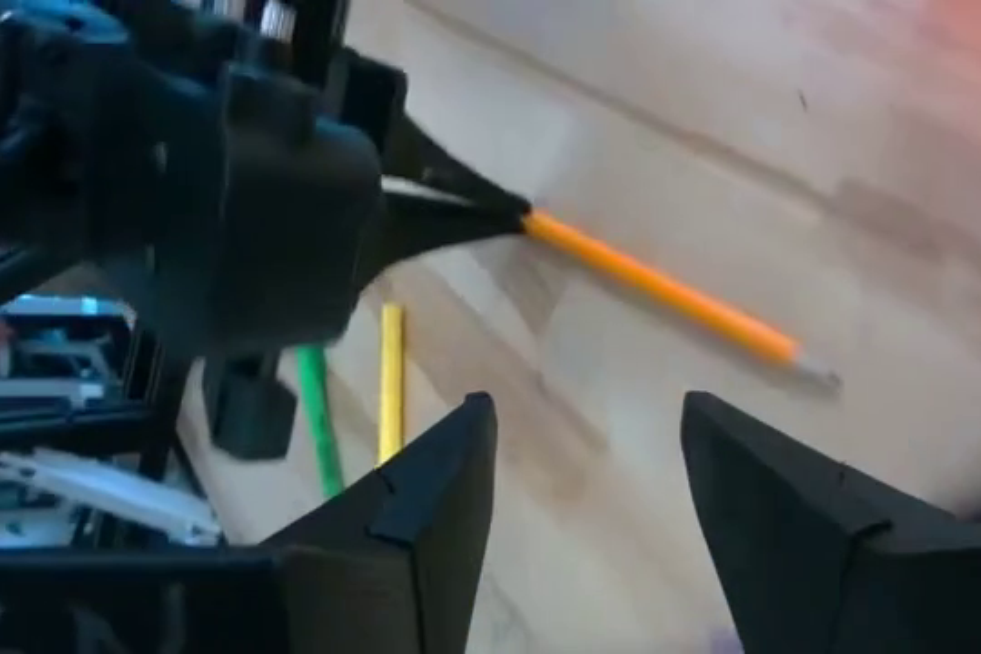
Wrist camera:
Getting the TCP in line with the orange pencil @ 658,282 takes 26 millimetres to the right and 2 millimetres up.
The camera is separated from the orange pencil @ 658,282 by 192 millimetres.
